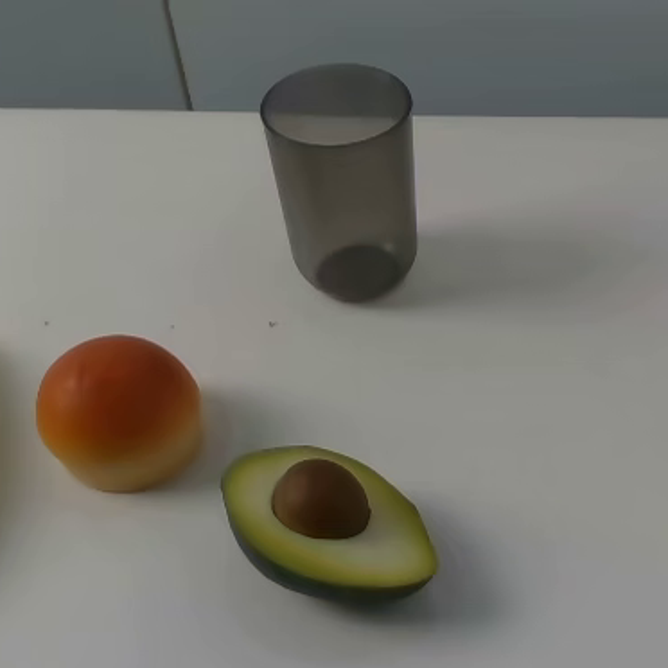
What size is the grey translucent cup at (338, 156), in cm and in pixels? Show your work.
Physical size ≈ 11.5 cm
Edge pixels: (335, 65), (343, 300)
Size in pixels = √((343 - 335)² + (300 - 65)²) = 235 px
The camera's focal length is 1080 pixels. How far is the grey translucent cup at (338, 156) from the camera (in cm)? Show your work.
Distance from the camera = focal length × physical size / size in pixels = 1080 × 11.5 / 235 = 52.9 cm
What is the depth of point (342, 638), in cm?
42.3
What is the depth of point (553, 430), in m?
0.495
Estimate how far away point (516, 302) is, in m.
0.555
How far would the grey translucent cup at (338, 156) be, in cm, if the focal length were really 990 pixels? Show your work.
Distance from the camera = focal length × physical size / size in pixels = 990 × 11.5 / 235 = 48.4 cm
